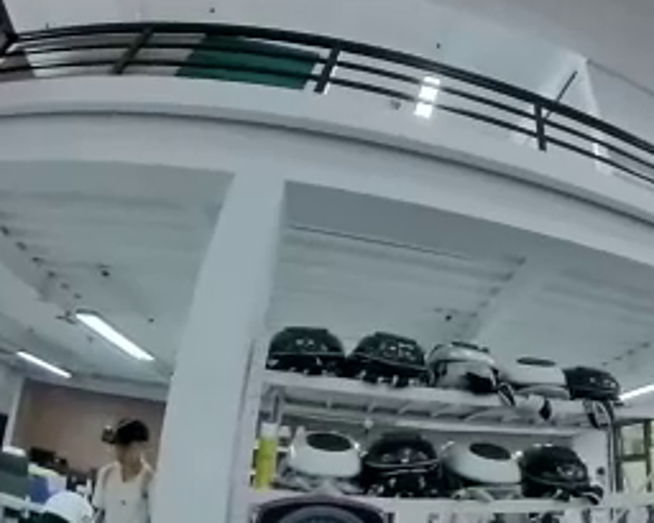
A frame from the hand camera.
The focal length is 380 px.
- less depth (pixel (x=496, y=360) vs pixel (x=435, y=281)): pixel (x=496, y=360)
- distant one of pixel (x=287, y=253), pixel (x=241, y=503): pixel (x=287, y=253)
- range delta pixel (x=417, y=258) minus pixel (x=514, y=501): 1.41 m
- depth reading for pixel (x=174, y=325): 4.32 m
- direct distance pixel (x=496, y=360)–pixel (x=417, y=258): 1.10 m
